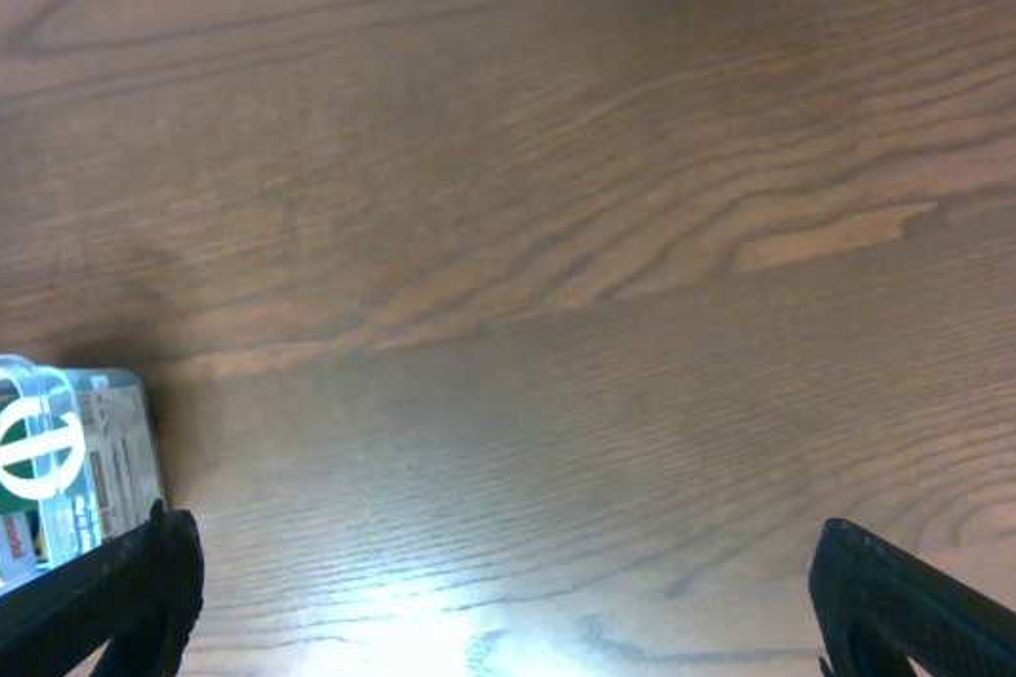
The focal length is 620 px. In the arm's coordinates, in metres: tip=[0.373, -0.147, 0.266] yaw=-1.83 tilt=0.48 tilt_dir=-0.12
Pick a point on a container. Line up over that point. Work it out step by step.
Container: pixel (29, 466)
Going straight down, the gripper lands at: (539, 417)
Gap right in the picture ≈ -0.285 m
Gap up in the picture ≈ -0.028 m
Picture right, in the arm's axes = (cos(yaw), sin(yaw)) = (cos(-1.83), sin(-1.83)) = (-0.256, -0.967)
Picture up, in the arm's axes = (-sin(yaw), cos(yaw)) = (0.967, -0.256)
Move = gap right × picture right + gap up × picture up = -0.285 × (-0.256, -0.967) + (-0.028) × (0.967, -0.256) = (0.046, 0.283) m
Target = tip + move = (0.373, -0.147) + (0.046, 0.283) = (0.419, 0.136) m
Length of the move = √(0.046² + 0.283²) = 0.287 m
Already lined up (within 0.02 m)? 0.287 ≥ 0.02, so no
